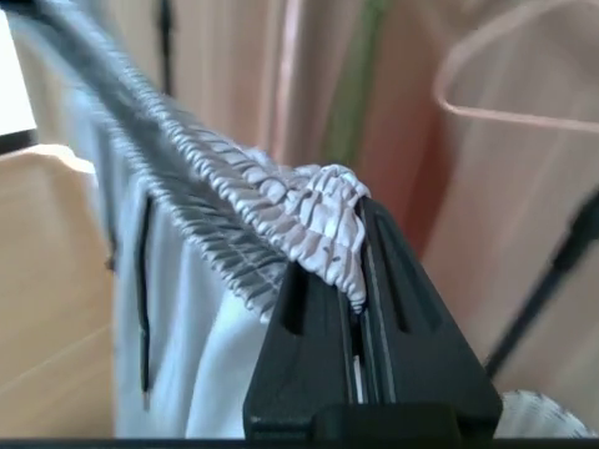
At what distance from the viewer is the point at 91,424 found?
911 millimetres

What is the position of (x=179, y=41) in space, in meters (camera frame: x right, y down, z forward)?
(-0.238, -0.364, 0.805)

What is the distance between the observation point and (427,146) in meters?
0.66

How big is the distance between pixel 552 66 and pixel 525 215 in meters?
0.22

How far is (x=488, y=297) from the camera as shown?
2.435 feet

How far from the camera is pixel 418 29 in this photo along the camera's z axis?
56.6 cm

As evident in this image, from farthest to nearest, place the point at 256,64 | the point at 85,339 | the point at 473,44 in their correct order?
the point at 85,339, the point at 256,64, the point at 473,44

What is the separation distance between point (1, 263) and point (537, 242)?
55.35 inches

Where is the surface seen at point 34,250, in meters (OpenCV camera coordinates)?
(-0.819, 0.079, 1.267)

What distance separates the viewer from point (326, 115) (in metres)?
0.73

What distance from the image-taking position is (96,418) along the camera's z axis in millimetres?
922

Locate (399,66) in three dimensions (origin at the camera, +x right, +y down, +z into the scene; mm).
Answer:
(154, -240, 604)

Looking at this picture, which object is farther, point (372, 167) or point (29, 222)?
point (29, 222)

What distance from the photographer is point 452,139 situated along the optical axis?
24.70 inches

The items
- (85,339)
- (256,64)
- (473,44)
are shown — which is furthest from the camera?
(85,339)

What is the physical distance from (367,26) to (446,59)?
0.13 m

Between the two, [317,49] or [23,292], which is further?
[23,292]

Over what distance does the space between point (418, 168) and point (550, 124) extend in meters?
0.21

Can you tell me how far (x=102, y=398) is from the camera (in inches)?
37.41

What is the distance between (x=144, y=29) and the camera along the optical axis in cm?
86.2

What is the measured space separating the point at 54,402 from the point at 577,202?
1.13 metres

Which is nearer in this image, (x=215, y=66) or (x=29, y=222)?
(x=215, y=66)

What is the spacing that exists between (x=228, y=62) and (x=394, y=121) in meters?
0.34
